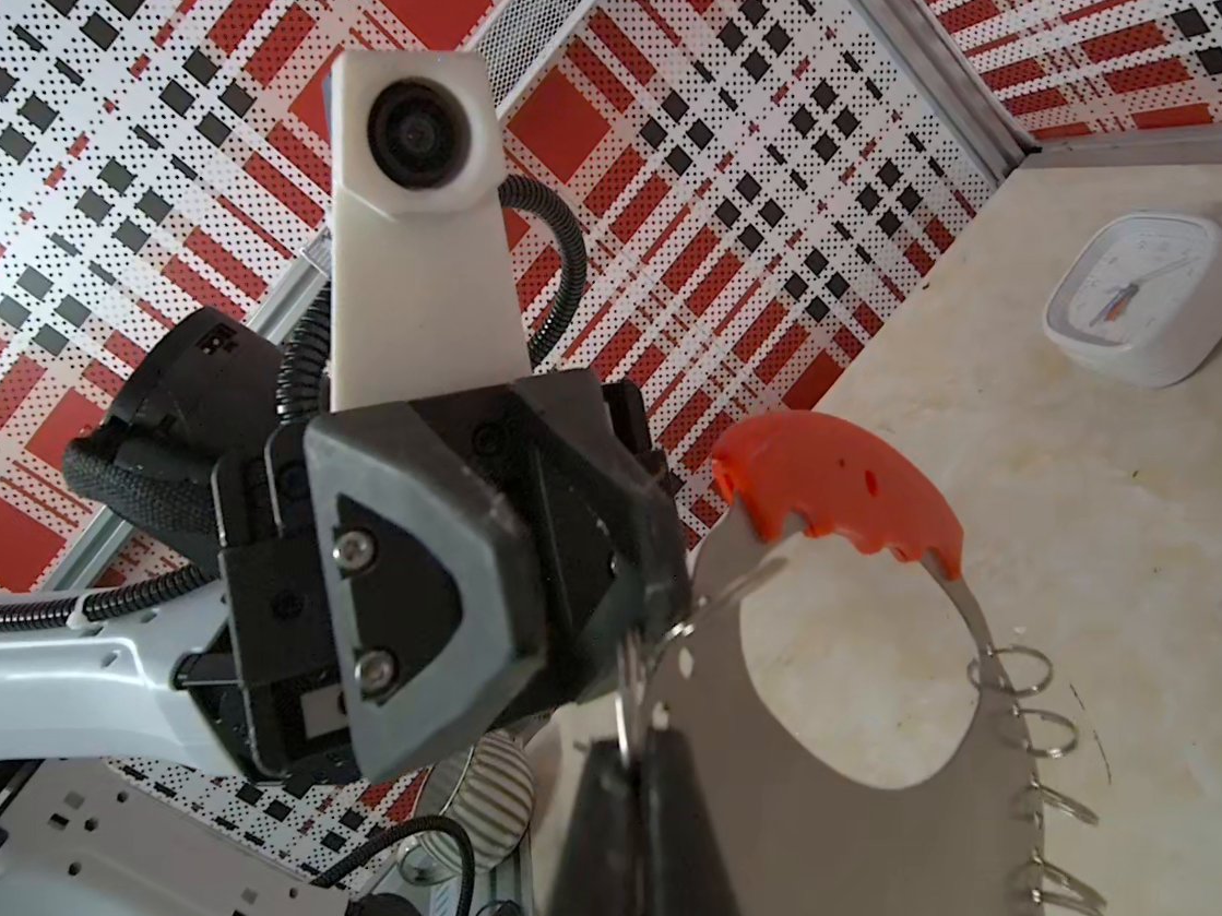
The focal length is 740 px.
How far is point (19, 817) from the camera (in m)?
0.355
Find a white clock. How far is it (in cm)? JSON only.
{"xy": [1152, 294], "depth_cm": 41.9}
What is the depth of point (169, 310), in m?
0.643
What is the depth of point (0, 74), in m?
0.582
